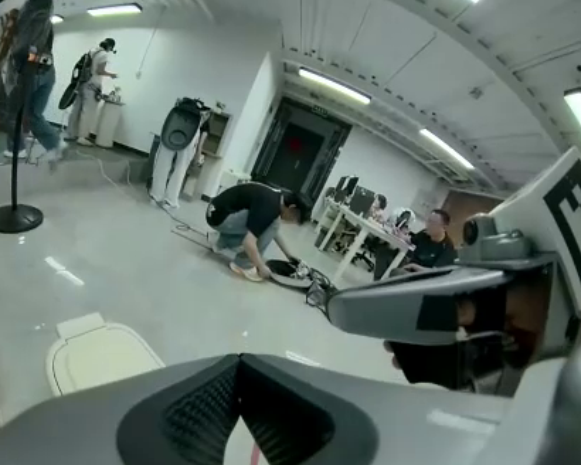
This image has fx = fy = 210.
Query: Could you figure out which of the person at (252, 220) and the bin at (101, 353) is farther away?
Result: person
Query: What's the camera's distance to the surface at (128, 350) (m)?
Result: 0.31
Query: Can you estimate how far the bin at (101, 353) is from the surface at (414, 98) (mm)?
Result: 4518
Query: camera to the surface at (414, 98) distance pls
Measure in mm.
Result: 3181
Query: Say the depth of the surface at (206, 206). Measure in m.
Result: 2.77
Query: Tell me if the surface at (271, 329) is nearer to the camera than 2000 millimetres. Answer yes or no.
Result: Yes
